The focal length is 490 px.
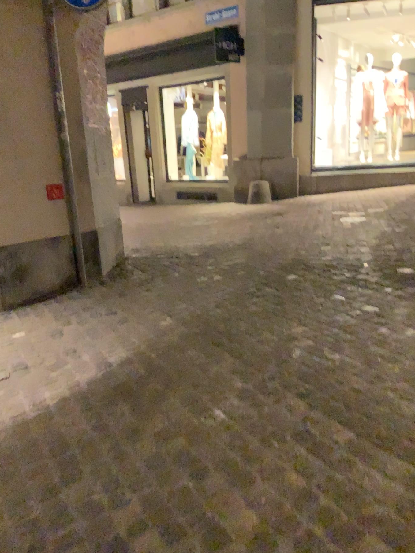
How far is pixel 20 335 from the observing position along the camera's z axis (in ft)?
11.4

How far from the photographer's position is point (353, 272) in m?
3.71

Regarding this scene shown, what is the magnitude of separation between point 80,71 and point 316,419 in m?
3.41

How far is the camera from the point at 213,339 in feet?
9.69

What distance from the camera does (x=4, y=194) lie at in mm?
3745

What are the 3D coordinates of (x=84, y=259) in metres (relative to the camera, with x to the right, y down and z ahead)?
(-1.10, -0.15, 4.35)

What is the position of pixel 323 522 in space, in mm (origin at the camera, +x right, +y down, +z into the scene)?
(374, 796, 1586)

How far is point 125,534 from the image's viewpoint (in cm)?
166

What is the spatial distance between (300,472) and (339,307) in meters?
1.55

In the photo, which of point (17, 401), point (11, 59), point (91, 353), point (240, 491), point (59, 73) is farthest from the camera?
point (59, 73)

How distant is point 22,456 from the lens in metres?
2.14

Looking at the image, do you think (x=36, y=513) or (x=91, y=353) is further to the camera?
(x=91, y=353)

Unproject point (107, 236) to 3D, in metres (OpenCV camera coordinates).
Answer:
(-0.96, -0.38, 4.65)

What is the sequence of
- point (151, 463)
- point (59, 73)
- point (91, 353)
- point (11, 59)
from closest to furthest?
point (151, 463) < point (91, 353) < point (11, 59) < point (59, 73)

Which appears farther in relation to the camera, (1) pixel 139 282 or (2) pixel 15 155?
(1) pixel 139 282

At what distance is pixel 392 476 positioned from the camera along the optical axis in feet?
5.74

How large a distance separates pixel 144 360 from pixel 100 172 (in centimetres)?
230

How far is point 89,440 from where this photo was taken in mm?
2185

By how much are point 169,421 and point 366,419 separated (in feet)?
2.80

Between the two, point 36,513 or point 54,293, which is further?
point 54,293

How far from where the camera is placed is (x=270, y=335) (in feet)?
9.57

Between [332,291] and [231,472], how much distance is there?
187cm

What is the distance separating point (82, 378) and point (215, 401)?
2.81 ft
